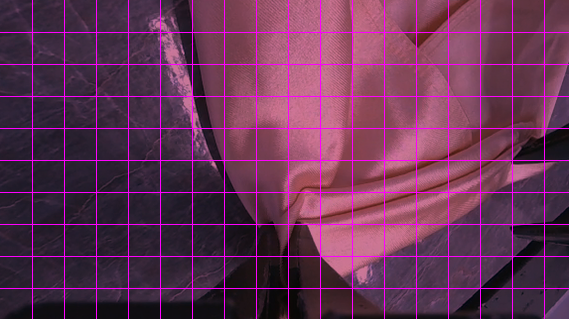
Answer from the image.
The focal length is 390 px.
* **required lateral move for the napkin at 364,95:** Right.
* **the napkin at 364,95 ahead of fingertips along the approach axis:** 0.049 metres.
